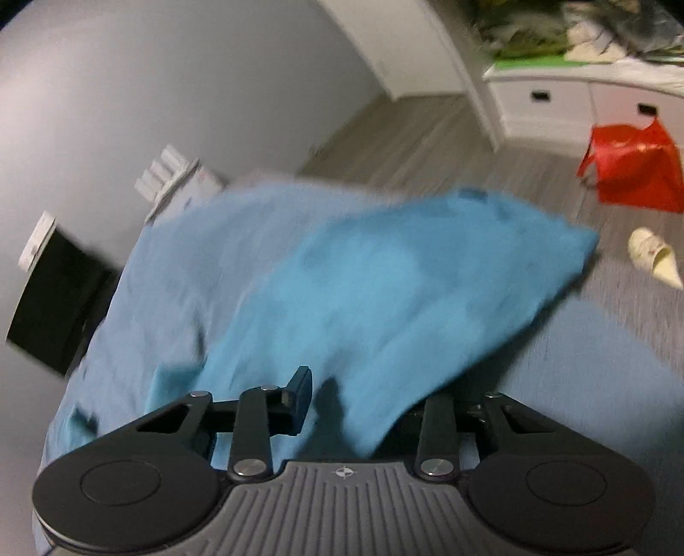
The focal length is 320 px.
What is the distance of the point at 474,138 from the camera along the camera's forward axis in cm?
149.7

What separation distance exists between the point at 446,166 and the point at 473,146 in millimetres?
202

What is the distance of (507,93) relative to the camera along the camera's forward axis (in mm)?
1182

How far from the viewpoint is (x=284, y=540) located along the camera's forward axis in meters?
0.039

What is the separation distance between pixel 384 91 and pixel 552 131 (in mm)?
1613

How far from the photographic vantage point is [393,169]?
5.611ft

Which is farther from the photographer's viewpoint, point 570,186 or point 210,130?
point 210,130

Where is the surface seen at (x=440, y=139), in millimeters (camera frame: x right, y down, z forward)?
(539, -926, 1647)

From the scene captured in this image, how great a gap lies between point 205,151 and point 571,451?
2227 mm

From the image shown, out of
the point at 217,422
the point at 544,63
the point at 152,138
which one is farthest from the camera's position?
the point at 152,138

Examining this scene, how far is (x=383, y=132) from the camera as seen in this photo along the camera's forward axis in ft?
6.649

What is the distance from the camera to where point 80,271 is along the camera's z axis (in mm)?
1459

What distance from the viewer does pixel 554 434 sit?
62mm

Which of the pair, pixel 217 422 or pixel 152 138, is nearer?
pixel 217 422

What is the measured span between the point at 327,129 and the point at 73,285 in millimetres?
2101

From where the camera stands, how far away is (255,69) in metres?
1.710

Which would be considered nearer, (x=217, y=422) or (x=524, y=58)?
(x=217, y=422)

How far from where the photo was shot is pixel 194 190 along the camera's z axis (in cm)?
153.6

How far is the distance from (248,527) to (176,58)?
233.8 centimetres

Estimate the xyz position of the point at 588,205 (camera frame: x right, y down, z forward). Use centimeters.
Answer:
(92.7, -36.0, 94.3)

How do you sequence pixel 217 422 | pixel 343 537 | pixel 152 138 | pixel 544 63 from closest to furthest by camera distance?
pixel 343 537 → pixel 217 422 → pixel 544 63 → pixel 152 138

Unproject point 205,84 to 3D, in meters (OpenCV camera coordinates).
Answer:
(-0.929, -1.385, 1.585)

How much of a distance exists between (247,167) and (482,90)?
5.102ft
